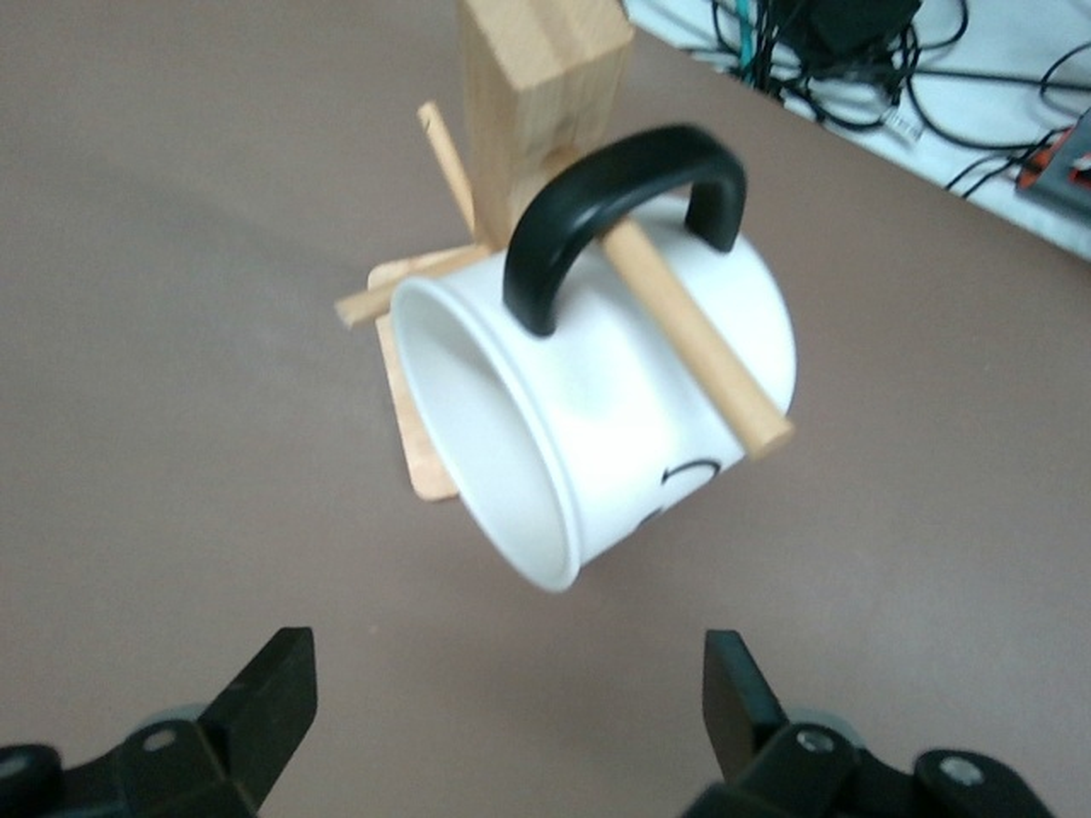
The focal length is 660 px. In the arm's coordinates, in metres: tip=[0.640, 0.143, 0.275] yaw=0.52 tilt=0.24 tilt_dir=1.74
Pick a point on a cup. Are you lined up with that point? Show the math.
Cup: at (570, 425)
Going straight down, the gripper lands at: (502, 568)
Gap right in the image ≈ 0.013 m
Gap up in the image ≈ 0.057 m
Image right, in the arm's axes = (cos(yaw), sin(yaw)) = (cos(0.52), sin(0.52)) = (0.868, 0.497)
Image up, in the arm's axes = (-sin(yaw), cos(yaw)) = (-0.497, 0.868)
Move = gap right × image right + gap up × image up = 0.013 × (0.868, 0.497) + 0.057 × (-0.497, 0.868) = (-0.017, 0.056) m
Target = tip + move = (0.640, 0.143) + (-0.017, 0.056) = (0.623, 0.199) m
Length of the move = √((-0.017)² + 0.056²) = 0.059 m
Lined up (within 0.02 m)? 0.059 ≥ 0.02, so no
